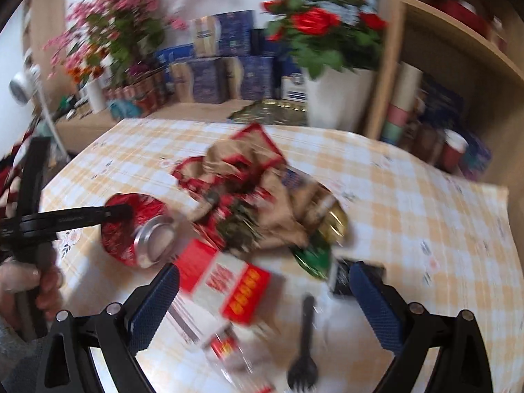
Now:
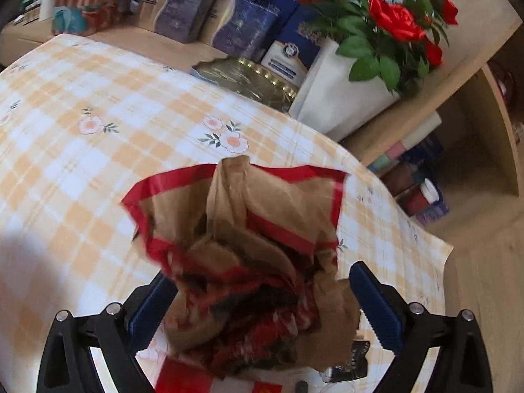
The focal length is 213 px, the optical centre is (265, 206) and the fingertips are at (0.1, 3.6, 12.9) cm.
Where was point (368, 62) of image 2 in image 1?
[312, 61]
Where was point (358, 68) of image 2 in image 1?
[310, 68]
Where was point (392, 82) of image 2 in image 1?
[338, 64]
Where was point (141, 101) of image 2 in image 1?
[196, 145]
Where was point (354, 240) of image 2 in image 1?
[367, 193]
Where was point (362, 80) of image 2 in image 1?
[319, 75]
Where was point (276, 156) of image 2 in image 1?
[291, 152]
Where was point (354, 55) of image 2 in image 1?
[305, 61]
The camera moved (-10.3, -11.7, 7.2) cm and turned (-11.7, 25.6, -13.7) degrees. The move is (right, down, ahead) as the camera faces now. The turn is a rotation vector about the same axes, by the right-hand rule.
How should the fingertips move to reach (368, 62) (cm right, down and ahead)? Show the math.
Same point in image 1: (312, 61)
Lens distortion: noticeable, but triangulation still works here
Corrected for the turn = (312, 61) rotated by (11.7, -25.6, 13.7) degrees = (259, 0)
Shift in x = 259 - 368 = -109 px
Pixels from centre = 259 - 265 = -6 px
Depth = (focal length · move right - pixels from centre · move ahead) / shift = (213 · (-10.3) - (-6) · 7.2) / (-109) = (-2193.9 - (-43.2)) / (-109) = -2150.7 / (-109) = 19.7 cm
Right of the camera ≈ 12.9 cm
Down from the camera ≈ -17.9 cm
Offset = (right, down, depth) - fingertips = (12.9, -17.9, 19.7) - (0.1, 3.6, 12.9) = (12.8, -21.5, 6.8) cm
Would the fingertips close on that exact spot? no
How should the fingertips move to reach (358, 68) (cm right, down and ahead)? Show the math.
Same point in image 1: (310, 68)
Lens distortion: noticeable, but triangulation still works here
Corrected for the turn = (310, 68) rotated by (11.7, -25.6, 13.7) degrees = (255, 8)
Shift in x = 255 - 358 = -103 px
Pixels from centre = 255 - 265 = -10 px
Depth = (focal length · move right - pixels from centre · move ahead) / shift = (213 · (-10.3) - (-10) · 7.2) / (-103) = (-2193.9 - (-72)) / (-103) = -2121.9 / (-103) = 20.6 cm
Right of the camera ≈ 11.6 cm
Down from the camera ≈ -17.3 cm
Offset = (right, down, depth) - fingertips = (11.6, -17.3, 20.6) - (0.1, 3.6, 12.9) = (11.5, -20.9, 7.7) cm
Would the fingertips close on that exact spot? no
